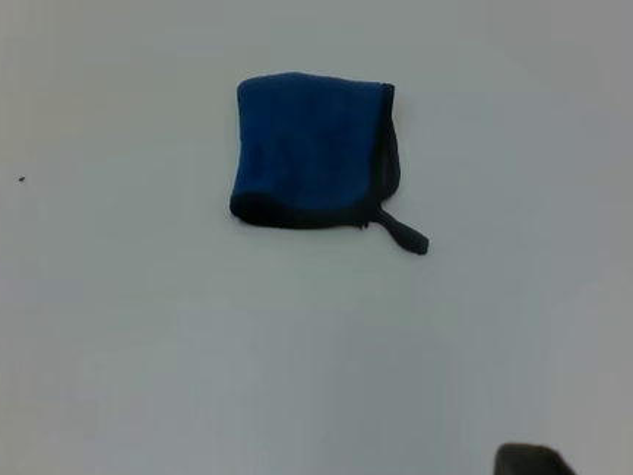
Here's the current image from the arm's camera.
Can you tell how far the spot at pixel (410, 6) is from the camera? 685 mm.
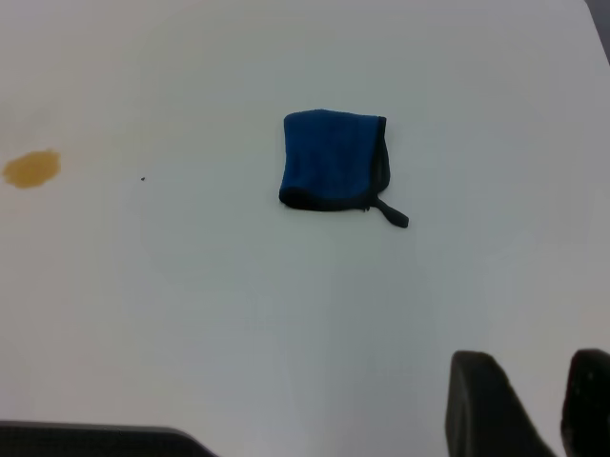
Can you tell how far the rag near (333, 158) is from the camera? 585 mm.
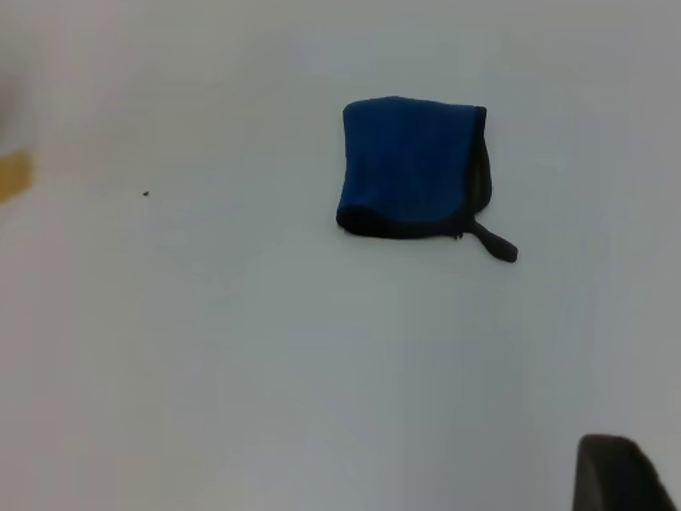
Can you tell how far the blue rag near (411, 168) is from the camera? 583 mm.
